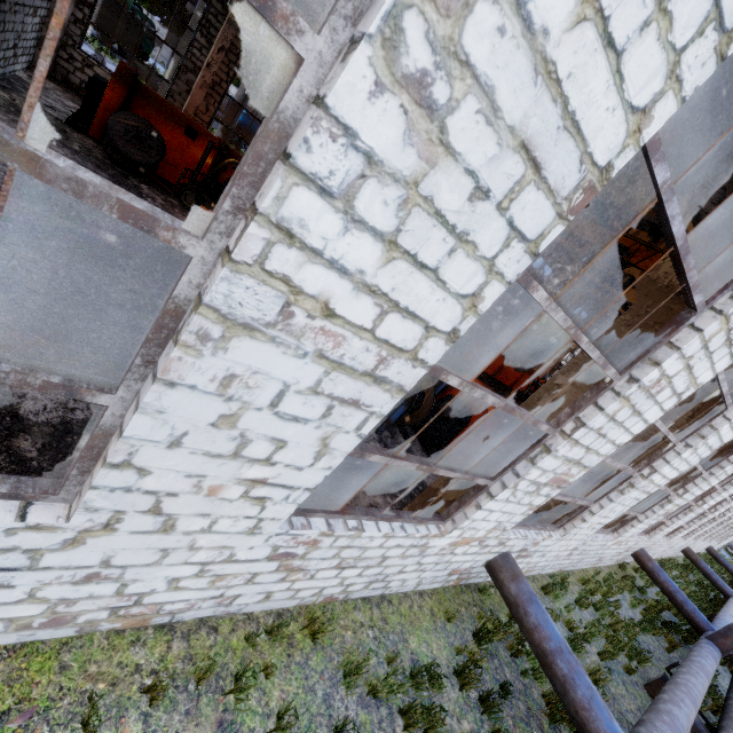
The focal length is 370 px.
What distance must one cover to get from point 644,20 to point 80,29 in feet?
62.5

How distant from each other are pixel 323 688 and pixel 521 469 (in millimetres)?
3638

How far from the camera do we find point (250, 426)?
2449mm

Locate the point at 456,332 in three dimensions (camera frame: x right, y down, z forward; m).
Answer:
(0.63, -0.24, 2.58)

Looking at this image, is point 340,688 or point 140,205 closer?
point 140,205

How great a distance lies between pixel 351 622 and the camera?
17.4ft

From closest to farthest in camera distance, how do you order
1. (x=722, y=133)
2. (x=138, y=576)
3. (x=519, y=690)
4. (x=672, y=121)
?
(x=138, y=576)
(x=722, y=133)
(x=672, y=121)
(x=519, y=690)

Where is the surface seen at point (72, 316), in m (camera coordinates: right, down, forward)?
(-4.03, -0.68, 5.03)

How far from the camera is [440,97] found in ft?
5.18

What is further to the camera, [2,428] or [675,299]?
[675,299]

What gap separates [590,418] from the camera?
448 centimetres

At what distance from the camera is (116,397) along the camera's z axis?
83.5 inches

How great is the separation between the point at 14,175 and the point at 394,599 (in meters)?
11.1

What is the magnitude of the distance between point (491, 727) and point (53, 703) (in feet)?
18.9

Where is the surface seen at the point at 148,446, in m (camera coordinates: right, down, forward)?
(-1.34, 0.49, 2.24)

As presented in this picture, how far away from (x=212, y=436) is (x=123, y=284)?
6.34m

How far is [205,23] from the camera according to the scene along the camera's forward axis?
13.9m

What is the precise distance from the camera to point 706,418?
23.1ft

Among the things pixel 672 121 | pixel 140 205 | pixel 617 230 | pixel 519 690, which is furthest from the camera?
pixel 617 230

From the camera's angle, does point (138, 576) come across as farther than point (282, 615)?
No

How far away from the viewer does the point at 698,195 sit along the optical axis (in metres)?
4.23

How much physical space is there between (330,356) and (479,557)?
612 cm

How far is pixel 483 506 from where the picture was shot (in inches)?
200
